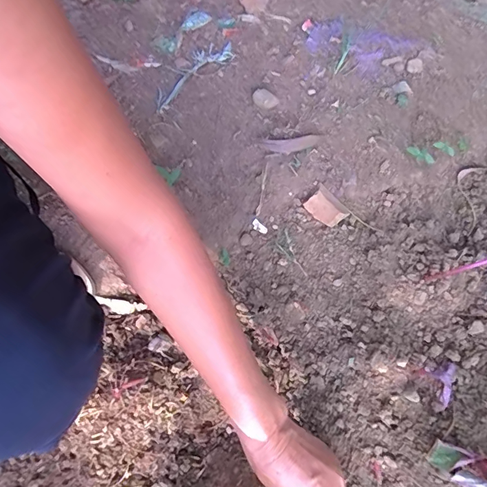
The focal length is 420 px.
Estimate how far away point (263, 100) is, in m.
0.635
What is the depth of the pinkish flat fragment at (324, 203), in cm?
56.5
